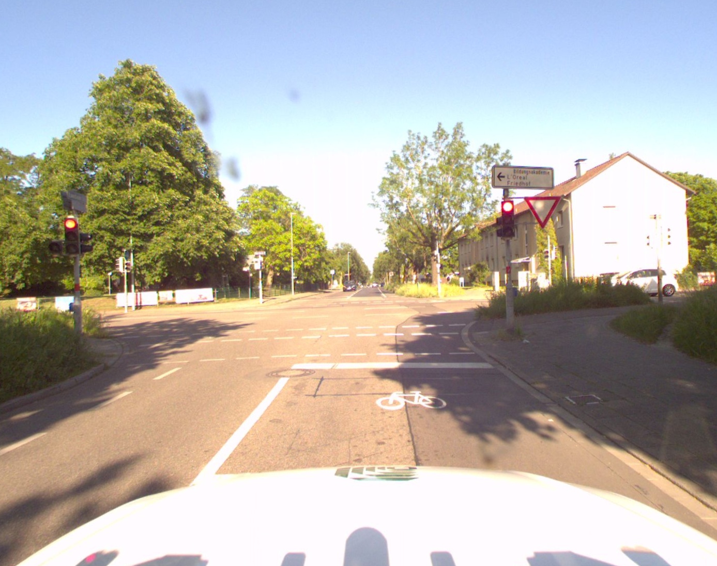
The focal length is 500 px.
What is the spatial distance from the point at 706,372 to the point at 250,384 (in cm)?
635

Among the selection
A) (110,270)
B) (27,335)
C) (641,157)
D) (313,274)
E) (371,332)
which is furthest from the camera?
(313,274)

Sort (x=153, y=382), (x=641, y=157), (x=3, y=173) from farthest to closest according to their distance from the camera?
(x=3, y=173) → (x=641, y=157) → (x=153, y=382)

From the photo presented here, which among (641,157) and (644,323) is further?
(641,157)

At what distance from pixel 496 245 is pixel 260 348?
48899 mm

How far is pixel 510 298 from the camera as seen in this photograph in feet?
53.2

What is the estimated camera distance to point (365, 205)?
133 feet

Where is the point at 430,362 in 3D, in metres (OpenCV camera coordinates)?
(1.28, 1.38, 8.85)

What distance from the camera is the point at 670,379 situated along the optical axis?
645cm

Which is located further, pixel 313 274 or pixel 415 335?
pixel 313 274

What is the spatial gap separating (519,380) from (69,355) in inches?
302

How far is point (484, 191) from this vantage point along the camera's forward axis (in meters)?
38.2

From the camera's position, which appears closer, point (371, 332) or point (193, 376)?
point (193, 376)

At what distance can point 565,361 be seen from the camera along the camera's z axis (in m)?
8.16

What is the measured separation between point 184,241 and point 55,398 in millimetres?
25181

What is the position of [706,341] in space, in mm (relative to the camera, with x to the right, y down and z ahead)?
(5399, 884, 7662)

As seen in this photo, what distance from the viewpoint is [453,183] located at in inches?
1392

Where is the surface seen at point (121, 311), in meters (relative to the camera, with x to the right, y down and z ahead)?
(-15.08, 1.76, 32.38)

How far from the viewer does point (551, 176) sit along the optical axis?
11380 mm

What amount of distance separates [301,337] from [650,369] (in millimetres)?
8154

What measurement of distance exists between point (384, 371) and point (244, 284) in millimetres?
37379

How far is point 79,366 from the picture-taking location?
361 inches

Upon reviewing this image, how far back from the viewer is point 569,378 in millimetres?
6950
